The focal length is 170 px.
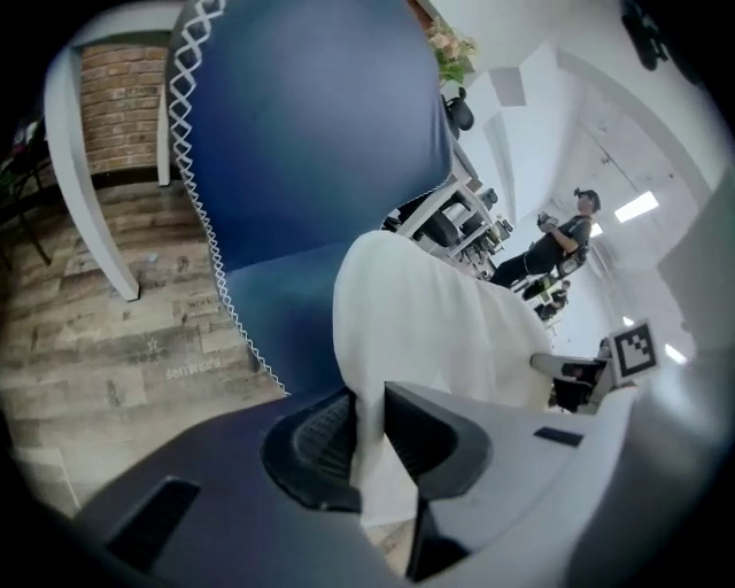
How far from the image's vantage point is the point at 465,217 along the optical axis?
143.4cm

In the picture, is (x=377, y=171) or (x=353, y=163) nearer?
(x=353, y=163)

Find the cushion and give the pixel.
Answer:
[438,322]

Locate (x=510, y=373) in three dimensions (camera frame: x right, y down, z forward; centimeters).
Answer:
(18.5, 10.3, 17.9)

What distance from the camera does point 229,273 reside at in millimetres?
173

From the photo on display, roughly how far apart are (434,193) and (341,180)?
630 mm

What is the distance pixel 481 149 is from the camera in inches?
53.05

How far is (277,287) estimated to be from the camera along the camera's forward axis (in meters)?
0.209

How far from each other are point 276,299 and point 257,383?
443 mm

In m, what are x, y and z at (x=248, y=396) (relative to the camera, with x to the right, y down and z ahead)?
(-0.375, 0.312, 0.420)

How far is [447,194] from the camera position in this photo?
0.649m

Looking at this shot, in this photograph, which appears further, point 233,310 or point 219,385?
point 219,385

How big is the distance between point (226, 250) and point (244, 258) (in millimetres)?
27

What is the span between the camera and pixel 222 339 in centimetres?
44.9

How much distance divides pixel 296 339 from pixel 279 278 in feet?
0.286

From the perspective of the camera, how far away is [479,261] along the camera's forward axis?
3656 millimetres

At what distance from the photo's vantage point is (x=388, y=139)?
8.02 inches
